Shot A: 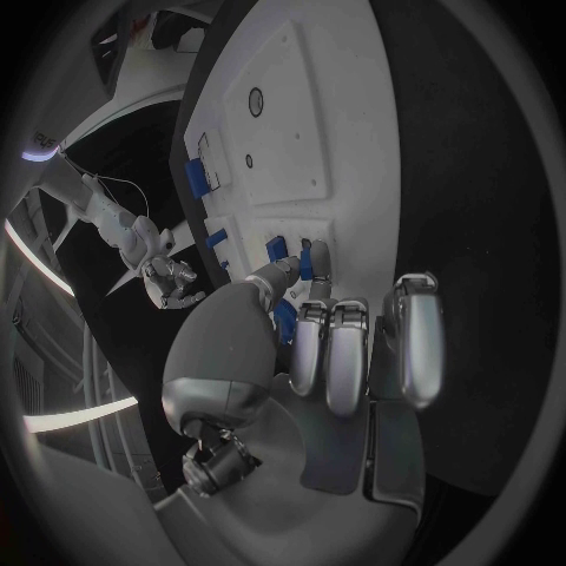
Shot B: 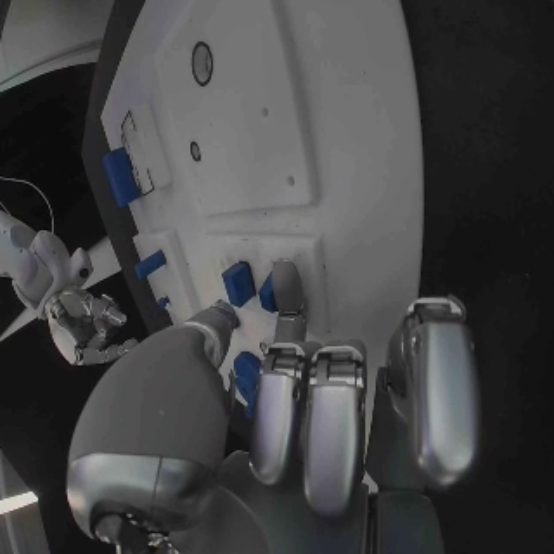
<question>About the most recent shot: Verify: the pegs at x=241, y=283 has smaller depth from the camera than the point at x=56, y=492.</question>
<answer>yes</answer>
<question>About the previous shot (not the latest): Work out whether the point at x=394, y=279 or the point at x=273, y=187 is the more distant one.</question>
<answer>the point at x=273, y=187</answer>
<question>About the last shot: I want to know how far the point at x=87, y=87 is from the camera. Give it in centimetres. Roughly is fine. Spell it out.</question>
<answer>one hundred six centimetres</answer>
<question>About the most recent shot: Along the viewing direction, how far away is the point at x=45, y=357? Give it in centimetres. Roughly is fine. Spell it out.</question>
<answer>eighty-seven centimetres</answer>
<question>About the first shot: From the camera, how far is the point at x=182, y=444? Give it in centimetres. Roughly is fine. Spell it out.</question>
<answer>seventy-five centimetres</answer>
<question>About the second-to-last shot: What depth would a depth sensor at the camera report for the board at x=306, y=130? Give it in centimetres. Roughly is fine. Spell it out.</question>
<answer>nine centimetres</answer>
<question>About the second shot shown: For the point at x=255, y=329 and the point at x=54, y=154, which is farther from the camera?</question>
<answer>the point at x=54, y=154</answer>
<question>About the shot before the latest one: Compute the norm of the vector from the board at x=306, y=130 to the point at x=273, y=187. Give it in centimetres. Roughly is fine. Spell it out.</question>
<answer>six centimetres</answer>
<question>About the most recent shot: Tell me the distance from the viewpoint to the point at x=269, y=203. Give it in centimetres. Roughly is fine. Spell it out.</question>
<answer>thirteen centimetres</answer>
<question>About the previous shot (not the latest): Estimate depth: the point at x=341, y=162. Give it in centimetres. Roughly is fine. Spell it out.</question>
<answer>nine centimetres</answer>
